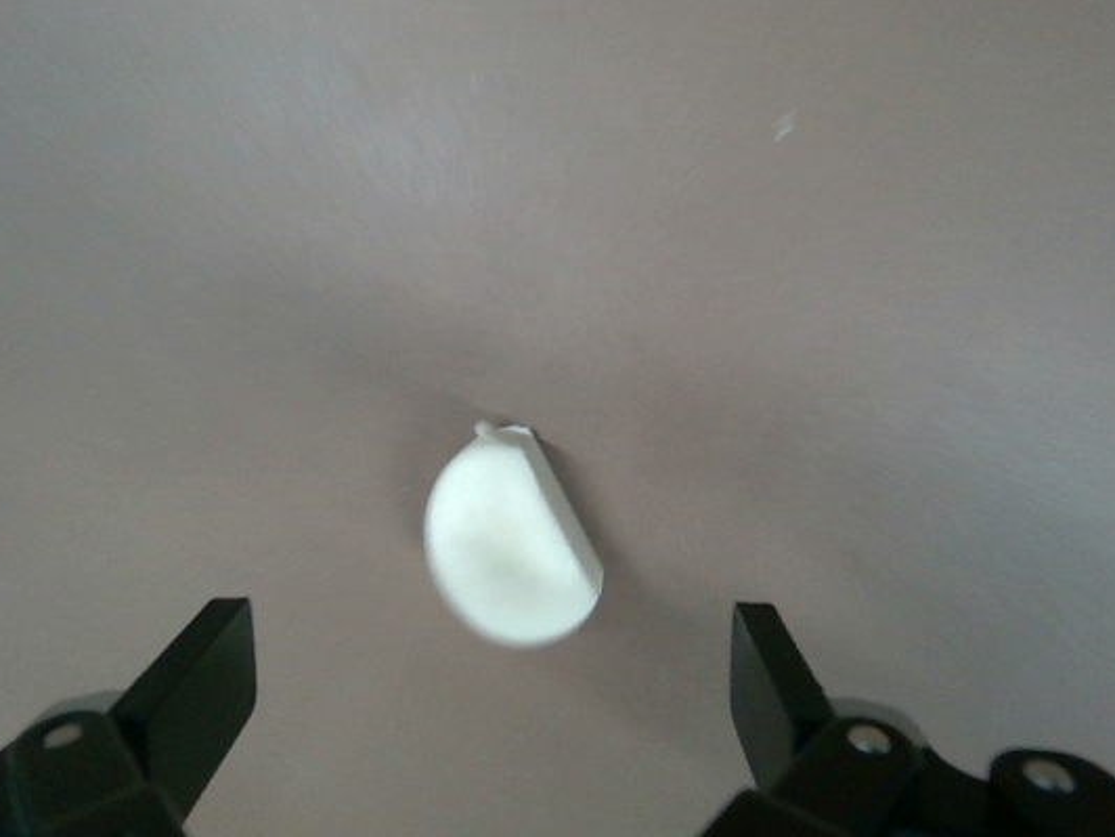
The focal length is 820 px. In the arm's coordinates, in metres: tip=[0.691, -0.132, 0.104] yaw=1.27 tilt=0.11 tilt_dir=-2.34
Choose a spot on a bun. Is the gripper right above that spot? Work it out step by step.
Bun: at (512, 546)
Spot straight below the gripper: (537, 535)
Error right in the image ≈ -0.007 m
Error up in the image ≈ -0.003 m
Image right, in the arm's axes = (cos(yaw), sin(yaw)) = (cos(1.27), sin(1.27)) = (0.296, 0.955)
Image up, in the arm's axes = (-sin(yaw), cos(yaw)) = (-0.955, 0.296)
Move = error right × image right + error up × image up = -0.007 × (0.296, 0.955) + (-0.003) × (-0.955, 0.296) = (0.001, -0.008) m
Goal = tip + move = (0.691, -0.132) + (0.001, -0.008) = (0.692, -0.140) m
Length of the move = √(0.001² + (-0.008)²) = 0.008 m
Lined up (within 0.02 m)? 0.008 < 0.02, so yes
